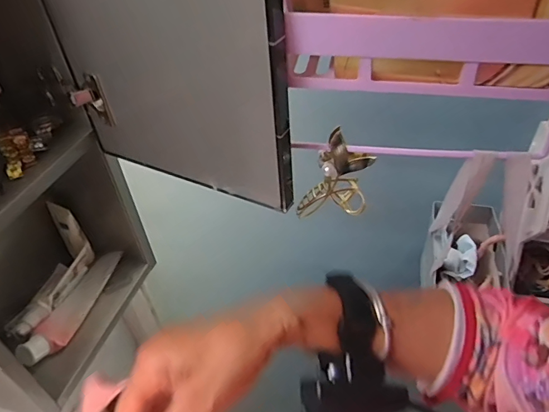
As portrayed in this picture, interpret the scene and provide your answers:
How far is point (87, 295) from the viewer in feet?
2.108

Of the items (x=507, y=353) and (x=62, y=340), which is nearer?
(x=507, y=353)

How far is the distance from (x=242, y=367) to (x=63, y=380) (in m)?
0.390

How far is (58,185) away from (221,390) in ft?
1.487

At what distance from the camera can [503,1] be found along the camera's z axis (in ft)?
0.929

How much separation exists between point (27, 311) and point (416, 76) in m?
0.558

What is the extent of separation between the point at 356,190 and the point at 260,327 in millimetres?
221

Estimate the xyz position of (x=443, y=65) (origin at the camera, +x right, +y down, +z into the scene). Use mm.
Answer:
(130, -108, 331)

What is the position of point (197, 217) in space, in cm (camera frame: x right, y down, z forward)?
(-11.9, 1.7, 69.9)

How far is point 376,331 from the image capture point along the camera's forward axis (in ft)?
1.029

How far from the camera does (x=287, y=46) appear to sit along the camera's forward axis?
34.5 cm

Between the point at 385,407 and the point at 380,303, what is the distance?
0.242 ft

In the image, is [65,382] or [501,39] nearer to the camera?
[501,39]

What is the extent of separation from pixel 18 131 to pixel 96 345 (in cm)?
29.2

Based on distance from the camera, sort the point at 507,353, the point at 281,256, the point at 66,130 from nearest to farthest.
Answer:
the point at 507,353 → the point at 66,130 → the point at 281,256

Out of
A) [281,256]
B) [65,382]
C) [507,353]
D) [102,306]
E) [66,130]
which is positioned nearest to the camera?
[507,353]

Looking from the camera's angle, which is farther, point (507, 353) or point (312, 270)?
point (312, 270)

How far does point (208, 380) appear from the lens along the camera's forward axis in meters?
0.270

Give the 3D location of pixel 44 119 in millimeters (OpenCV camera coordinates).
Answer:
(-255, -96, 505)

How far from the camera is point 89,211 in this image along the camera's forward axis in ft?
2.116

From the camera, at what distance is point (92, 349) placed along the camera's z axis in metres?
0.599

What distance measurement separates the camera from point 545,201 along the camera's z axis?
42.4 centimetres

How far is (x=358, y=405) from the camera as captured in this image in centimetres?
32.3
